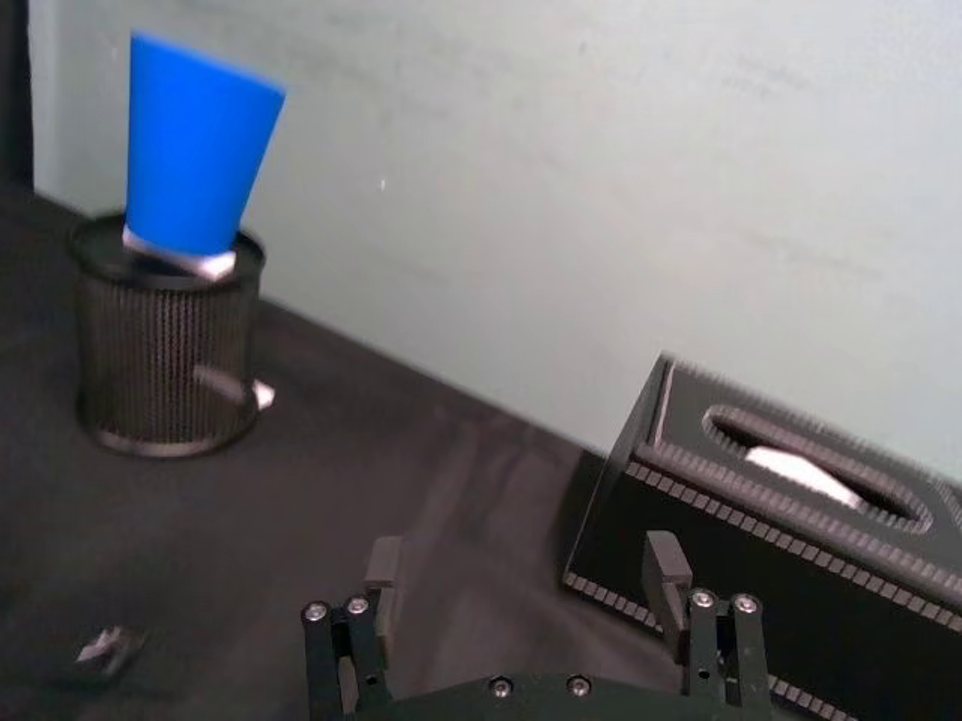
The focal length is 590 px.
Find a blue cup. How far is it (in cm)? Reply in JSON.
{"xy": [197, 141], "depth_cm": 24.0}
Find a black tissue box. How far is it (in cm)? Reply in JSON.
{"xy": [782, 509], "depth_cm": 25.1}
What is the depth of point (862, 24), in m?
0.528
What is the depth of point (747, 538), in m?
0.257
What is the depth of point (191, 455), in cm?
29.8
